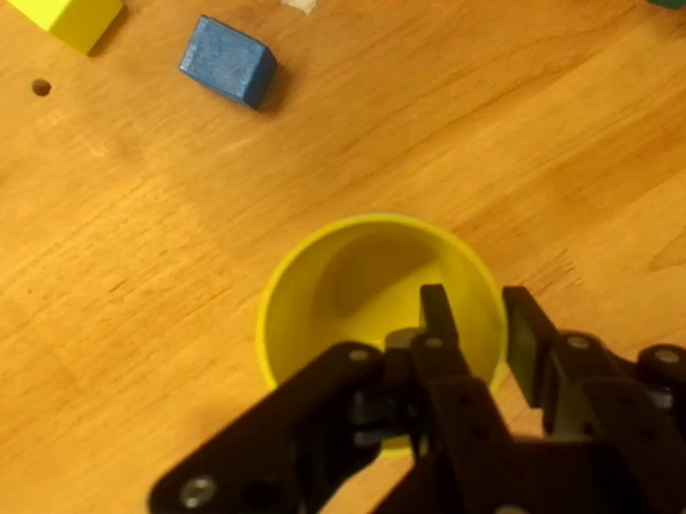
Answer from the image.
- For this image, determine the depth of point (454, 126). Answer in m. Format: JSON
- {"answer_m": 0.276}
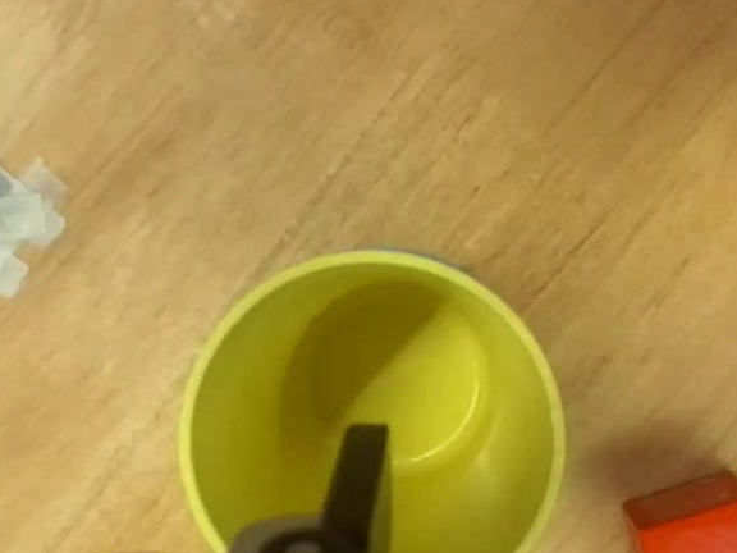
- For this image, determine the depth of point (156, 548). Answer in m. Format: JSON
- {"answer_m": 0.303}
